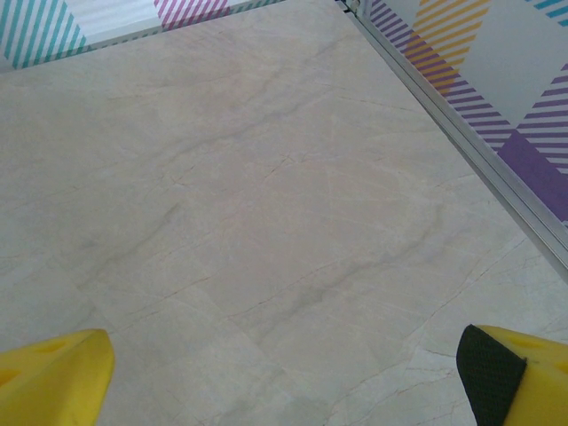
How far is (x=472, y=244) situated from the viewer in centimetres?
25.4

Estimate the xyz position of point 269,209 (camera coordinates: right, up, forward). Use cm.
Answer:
(-0.8, 0.3, 27.7)

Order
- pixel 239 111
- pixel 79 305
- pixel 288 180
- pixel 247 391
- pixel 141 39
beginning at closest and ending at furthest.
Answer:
pixel 247 391 → pixel 79 305 → pixel 288 180 → pixel 239 111 → pixel 141 39

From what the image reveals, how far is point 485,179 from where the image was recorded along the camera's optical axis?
30.8cm

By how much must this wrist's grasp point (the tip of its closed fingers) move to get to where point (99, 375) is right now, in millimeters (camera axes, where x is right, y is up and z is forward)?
(-47, -6, -5)

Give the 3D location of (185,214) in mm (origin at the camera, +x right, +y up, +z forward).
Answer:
(-76, 0, 279)

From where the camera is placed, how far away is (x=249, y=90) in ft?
1.142

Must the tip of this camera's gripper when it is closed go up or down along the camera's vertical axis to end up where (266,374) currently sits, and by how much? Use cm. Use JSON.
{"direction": "down", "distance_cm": 6.5}

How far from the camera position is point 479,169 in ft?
1.036

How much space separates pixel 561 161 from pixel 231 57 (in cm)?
32.9

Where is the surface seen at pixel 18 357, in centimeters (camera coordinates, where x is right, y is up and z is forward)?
(-5.6, -3.1, 7.4)

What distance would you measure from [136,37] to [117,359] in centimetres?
36.4

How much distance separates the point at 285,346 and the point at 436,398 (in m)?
0.095

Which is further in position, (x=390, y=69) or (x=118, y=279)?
(x=390, y=69)

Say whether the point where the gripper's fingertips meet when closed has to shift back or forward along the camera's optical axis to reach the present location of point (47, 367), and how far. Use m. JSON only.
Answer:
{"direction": "back", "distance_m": 0.023}

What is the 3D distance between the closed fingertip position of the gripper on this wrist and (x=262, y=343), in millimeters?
143

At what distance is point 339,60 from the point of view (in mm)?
364

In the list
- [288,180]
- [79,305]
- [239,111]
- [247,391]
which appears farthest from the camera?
[239,111]

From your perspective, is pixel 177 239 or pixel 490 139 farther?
pixel 490 139

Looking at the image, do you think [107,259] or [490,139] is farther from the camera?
[490,139]

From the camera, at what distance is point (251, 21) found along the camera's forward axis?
40.8cm

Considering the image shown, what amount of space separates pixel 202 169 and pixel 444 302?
0.213 m

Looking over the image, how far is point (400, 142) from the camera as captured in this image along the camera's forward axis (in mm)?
305

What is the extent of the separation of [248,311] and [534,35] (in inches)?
12.34

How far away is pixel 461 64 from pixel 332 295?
28.7cm

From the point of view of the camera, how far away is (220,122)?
12.91 inches

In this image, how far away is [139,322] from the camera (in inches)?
9.33
